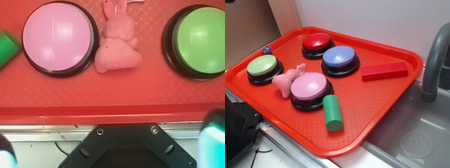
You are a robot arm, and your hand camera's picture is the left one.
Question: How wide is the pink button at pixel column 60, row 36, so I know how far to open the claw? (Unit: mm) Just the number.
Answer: 73

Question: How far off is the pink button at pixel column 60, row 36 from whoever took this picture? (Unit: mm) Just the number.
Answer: 248

